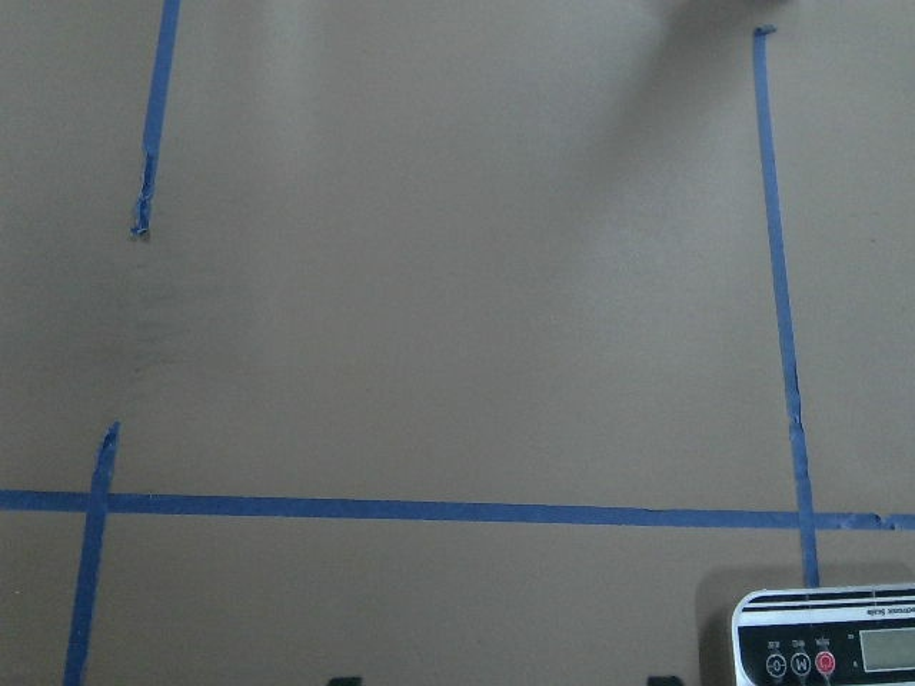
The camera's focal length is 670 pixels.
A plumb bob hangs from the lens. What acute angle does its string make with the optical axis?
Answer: around 16 deg
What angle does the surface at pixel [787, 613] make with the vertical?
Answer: around 89 deg
